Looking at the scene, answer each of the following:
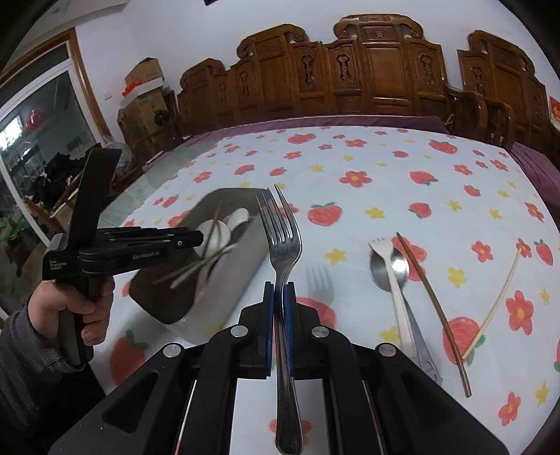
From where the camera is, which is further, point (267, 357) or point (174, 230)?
point (174, 230)

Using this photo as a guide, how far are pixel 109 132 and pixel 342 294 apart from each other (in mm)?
2458

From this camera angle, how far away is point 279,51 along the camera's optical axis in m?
1.000

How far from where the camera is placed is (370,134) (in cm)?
48.6

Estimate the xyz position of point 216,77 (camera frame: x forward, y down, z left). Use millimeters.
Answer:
(1300, -1240, 486)

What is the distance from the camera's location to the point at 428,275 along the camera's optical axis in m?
0.189

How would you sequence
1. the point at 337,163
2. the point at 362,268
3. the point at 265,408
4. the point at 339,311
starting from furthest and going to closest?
the point at 337,163, the point at 362,268, the point at 339,311, the point at 265,408

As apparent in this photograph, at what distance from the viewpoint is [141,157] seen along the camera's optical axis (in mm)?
1516

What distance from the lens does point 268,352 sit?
7.2 centimetres

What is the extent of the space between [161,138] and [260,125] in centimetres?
103.0

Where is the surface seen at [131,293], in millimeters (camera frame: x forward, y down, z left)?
(210, 69, 178)

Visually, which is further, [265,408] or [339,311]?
[339,311]

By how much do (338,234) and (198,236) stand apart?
171 millimetres

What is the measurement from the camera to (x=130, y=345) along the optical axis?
0.211 metres

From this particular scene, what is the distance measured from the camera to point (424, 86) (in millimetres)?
733

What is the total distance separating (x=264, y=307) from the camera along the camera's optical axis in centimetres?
9.8

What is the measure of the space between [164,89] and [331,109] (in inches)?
68.75
